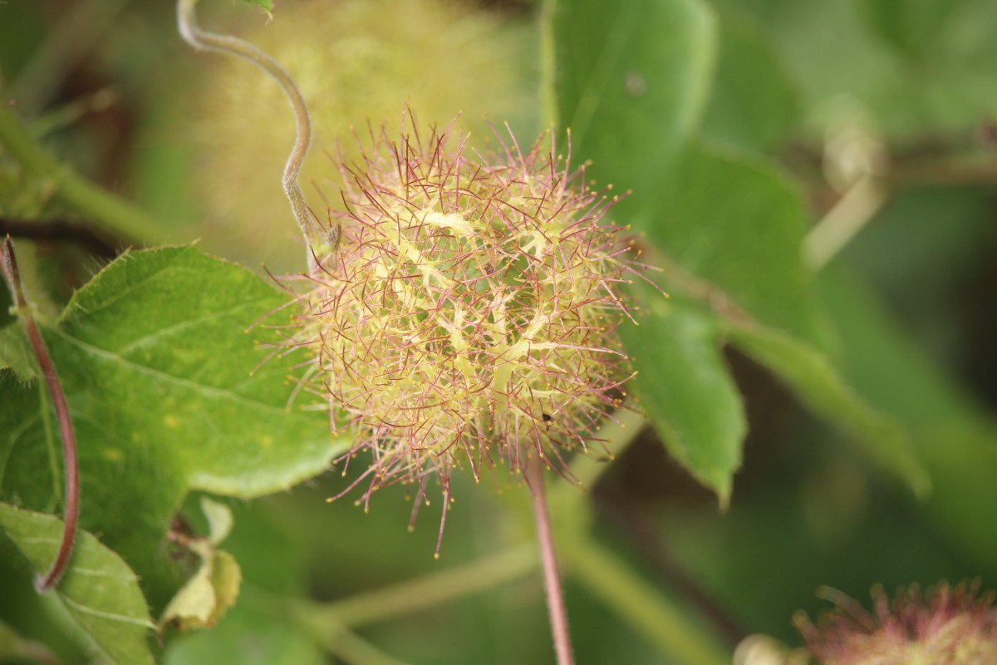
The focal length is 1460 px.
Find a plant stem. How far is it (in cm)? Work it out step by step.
Location: (424, 591)
Opposite edges: (304, 619), (535, 559)
Apparent span = sqrt((535 - 304)^2 + (619 - 559)^2) = 239 px
Real span ≈ 2.9 cm
Depth = focal length * real span / apparent span = 1460 * 2.9 / 239 = 17.7 cm
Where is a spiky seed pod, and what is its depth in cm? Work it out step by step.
Location: (468, 309)
Opposite edges: (444, 513), (503, 148)
Apparent span = sqrt((503 - 444)^2 + (513 - 148)^2) = 370 px
Real span ≈ 3.2 cm
Depth = focal length * real span / apparent span = 1460 * 3.2 / 370 = 12.6 cm
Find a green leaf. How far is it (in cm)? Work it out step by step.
Location: (687, 389)
Opposite edges: (645, 288), (727, 500)
Apparent span = sqrt((727 - 645)^2 + (500 - 288)^2) = 227 px
Real span ≈ 2.3 cm
Depth = focal length * real span / apparent span = 1460 * 2.3 / 227 = 14.8 cm
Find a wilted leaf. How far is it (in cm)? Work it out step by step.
Location: (208, 578)
Opposite edges: (193, 629), (226, 505)
Apparent span = sqrt((226 - 193)^2 + (629 - 505)^2) = 128 px
Real span ≈ 1.2 cm
Depth = focal length * real span / apparent span = 1460 * 1.2 / 128 = 13.7 cm
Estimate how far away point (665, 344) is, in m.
0.15
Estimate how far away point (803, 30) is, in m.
0.24
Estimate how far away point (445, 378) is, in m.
0.13
